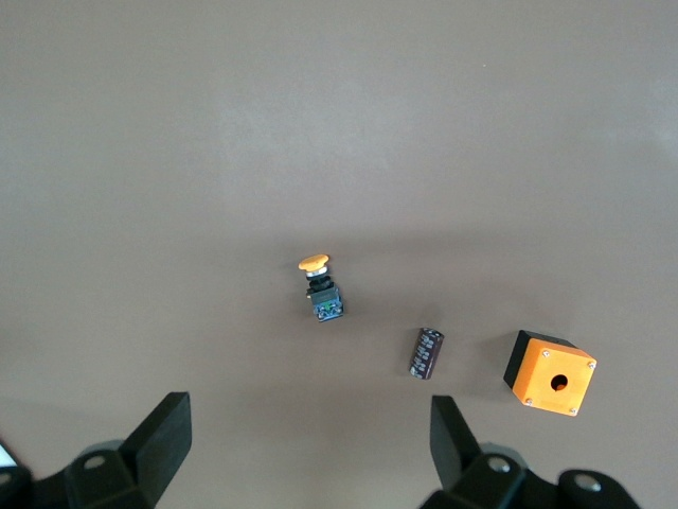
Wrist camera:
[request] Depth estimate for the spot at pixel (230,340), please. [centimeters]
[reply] roughly 55.2 centimetres
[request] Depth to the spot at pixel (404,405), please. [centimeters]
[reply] roughly 56.9 centimetres
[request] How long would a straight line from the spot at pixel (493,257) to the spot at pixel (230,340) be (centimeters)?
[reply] roughly 36.5 centimetres
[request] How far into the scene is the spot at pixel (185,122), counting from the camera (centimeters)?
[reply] roughly 50.1 centimetres
